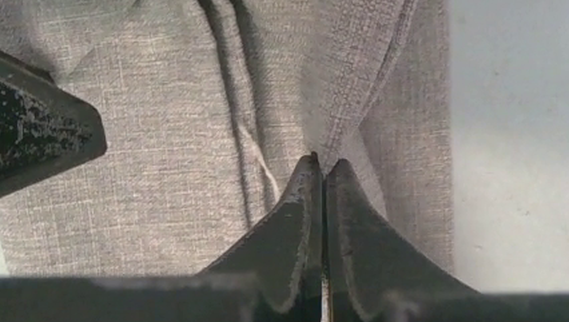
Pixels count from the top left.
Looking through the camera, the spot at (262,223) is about 0.103 m away.
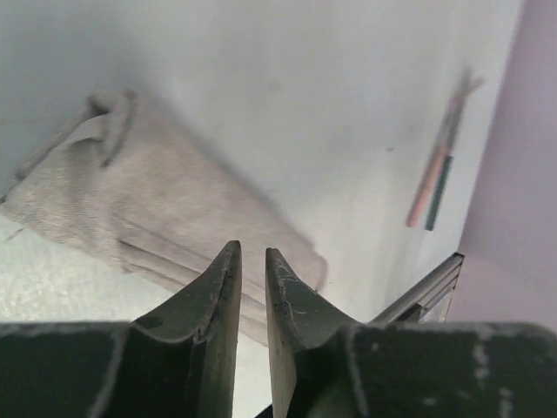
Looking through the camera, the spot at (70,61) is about 0.162 m away.
